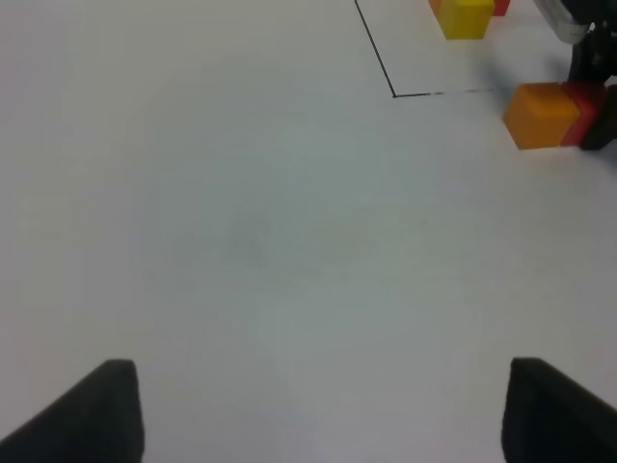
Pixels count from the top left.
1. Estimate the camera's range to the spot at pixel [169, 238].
The camera is 42.1 centimetres from the spot at pixel [169, 238].
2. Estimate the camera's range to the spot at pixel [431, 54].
The camera is 58.6 centimetres from the spot at pixel [431, 54].
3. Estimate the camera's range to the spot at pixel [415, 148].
The camera is 50.1 centimetres from the spot at pixel [415, 148].
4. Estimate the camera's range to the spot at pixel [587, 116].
The camera is 48.8 centimetres from the spot at pixel [587, 116].
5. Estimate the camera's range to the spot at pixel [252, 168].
The camera is 47.1 centimetres from the spot at pixel [252, 168].
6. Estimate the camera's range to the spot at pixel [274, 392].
The camera is 35.8 centimetres from the spot at pixel [274, 392].
